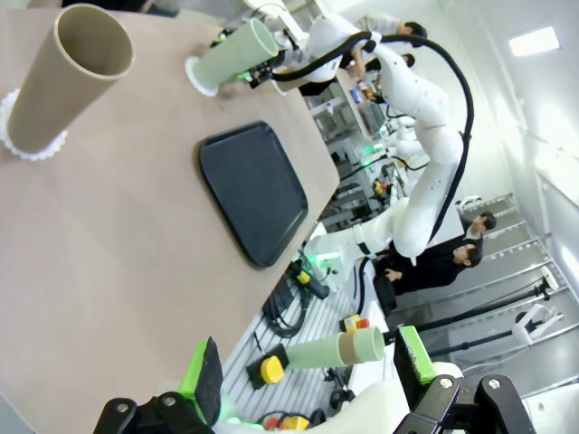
Operator: Need to know the nearer one: the spot at x=488, y=155 or the spot at x=142, y=69. Reply in plain English.
Robot: Looking at the spot at x=488, y=155 and the spot at x=142, y=69, the camera sits closer to the spot at x=142, y=69.
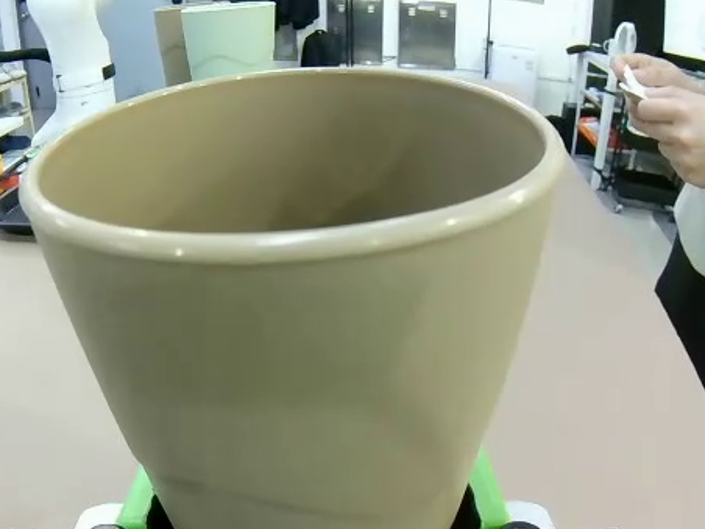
Operator: Need to know the nearer one: the spot at x=278, y=13 or the spot at x=286, y=150. Reply in plain English.
Robot: Looking at the spot at x=278, y=13 and the spot at x=286, y=150, the camera sits closer to the spot at x=286, y=150.
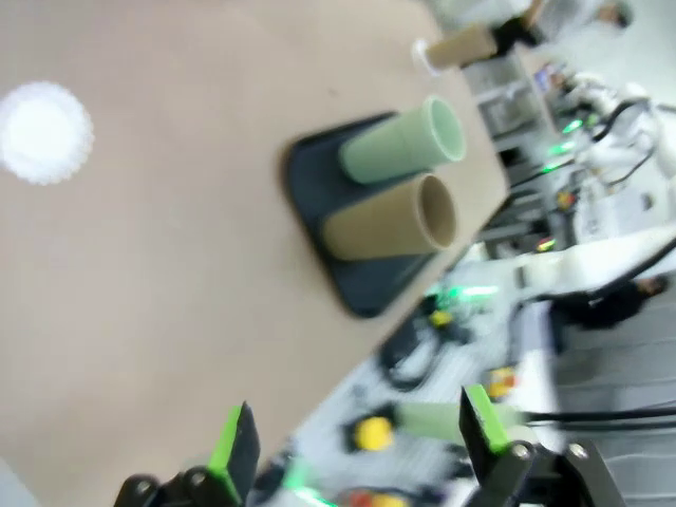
Operator: Need to know the nearer one: the spot at x=235, y=132 or the spot at x=597, y=420. Reply in plain English.
Robot: Looking at the spot at x=235, y=132 and the spot at x=597, y=420, the camera sits closer to the spot at x=235, y=132.
